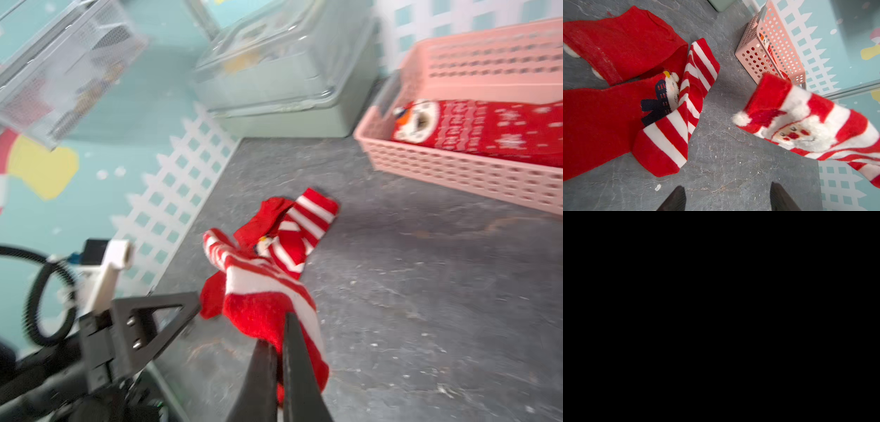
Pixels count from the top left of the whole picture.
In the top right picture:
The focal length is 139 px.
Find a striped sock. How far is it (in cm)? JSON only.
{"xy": [672, 133], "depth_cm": 18.2}
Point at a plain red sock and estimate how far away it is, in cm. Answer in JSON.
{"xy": [618, 42], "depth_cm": 17.2}
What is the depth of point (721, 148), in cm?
27.9
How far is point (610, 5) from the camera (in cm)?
19.1
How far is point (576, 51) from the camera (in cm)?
15.0
